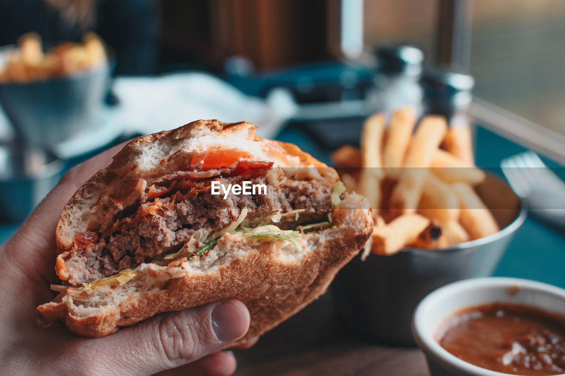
The beef patty at (187, 219) is at a depth of 23 centimeters.
The spot at pixel (137, 172) is at a depth of 22 centimeters.
The bottom bun is at a depth of 22 centimeters.
The spot at pixel (402, 318) is at a depth of 27 centimeters.
The tomato slice at (218, 158) is at a depth of 22 centimeters.
The spot at pixel (16, 318) is at a depth of 23 centimeters.
The z-distance from the camera to the spot at pixel (70, 251) is 22 centimeters.
Straight-line distance, the beef patty at (187, 219) to the spot at pixel (137, 172): 2 centimeters.
